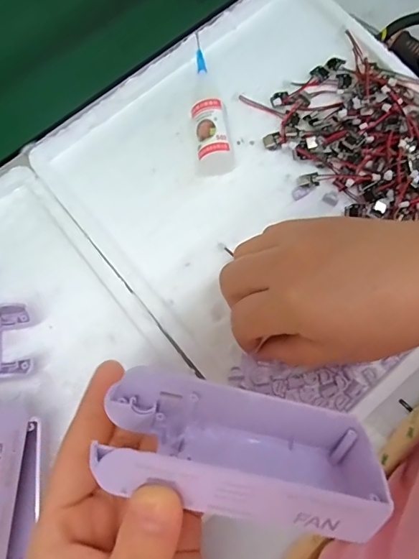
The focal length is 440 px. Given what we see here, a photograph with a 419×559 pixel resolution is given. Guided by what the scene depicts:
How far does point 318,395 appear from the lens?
27.2 centimetres

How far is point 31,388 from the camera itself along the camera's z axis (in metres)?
0.270

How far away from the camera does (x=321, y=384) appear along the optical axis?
0.273 m

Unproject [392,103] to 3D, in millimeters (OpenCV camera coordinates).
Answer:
(126, -121, 303)

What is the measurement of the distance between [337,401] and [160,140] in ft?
0.696

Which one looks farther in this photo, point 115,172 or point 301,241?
point 115,172

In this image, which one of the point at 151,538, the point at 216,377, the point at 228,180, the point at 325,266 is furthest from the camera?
the point at 228,180

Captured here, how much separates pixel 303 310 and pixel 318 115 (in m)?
0.167

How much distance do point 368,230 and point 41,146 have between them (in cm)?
22.2

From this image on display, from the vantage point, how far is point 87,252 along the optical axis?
0.285 m

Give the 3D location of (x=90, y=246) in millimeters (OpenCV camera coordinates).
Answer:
(-78, -21, 285)

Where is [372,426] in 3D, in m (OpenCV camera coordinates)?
(0.105, 0.095, 0.283)

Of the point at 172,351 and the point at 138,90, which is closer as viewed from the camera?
the point at 172,351

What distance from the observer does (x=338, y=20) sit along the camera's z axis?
12.83 inches

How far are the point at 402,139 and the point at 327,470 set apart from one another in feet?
0.723

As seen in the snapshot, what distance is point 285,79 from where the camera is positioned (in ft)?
1.045

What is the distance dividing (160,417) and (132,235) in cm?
14.5

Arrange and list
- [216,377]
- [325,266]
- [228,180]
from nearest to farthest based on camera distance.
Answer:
[325,266], [216,377], [228,180]

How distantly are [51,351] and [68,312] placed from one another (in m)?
0.027

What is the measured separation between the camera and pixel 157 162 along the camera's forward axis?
1.013ft

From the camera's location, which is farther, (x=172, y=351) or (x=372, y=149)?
(x=372, y=149)

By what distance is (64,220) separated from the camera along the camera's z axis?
29.0cm

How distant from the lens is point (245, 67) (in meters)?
0.324
